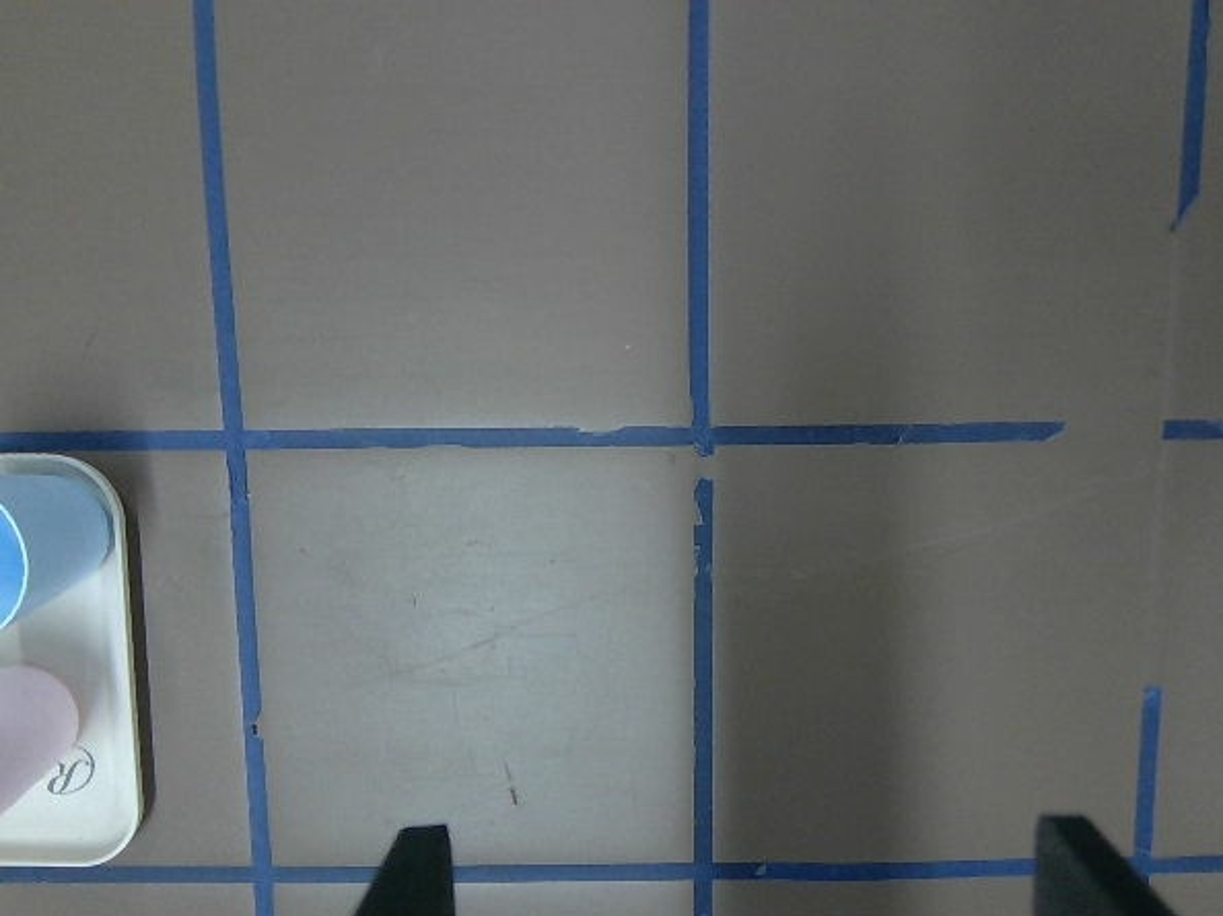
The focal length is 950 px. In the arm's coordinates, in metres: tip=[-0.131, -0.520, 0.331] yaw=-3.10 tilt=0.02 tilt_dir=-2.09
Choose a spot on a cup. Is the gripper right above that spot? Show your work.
Cup: at (52, 515)
Spot straight below the gripper: (686, 544)
Offset right in the picture ≈ -0.298 m
Offset up in the picture ≈ 0.027 m
Picture right, in the arm's axes = (cos(yaw), sin(yaw)) = (cos(-3.10), sin(-3.10)) = (-0.999, -0.042)
Picture up, in the arm's axes = (-sin(yaw), cos(yaw)) = (0.042, -0.999)
Move = offset right · picture right + offset up · picture up = -0.298 · (-0.999, -0.042) + 0.027 · (0.042, -0.999) = (0.299, -0.014) m
Target = tip + move = (-0.131, -0.520) + (0.299, -0.014) = (0.168, -0.534) m
Length of the move = √(0.299² + (-0.014)²) = 0.299 m
Lined up (within 0.02 m)? 0.299 ≥ 0.02, so no
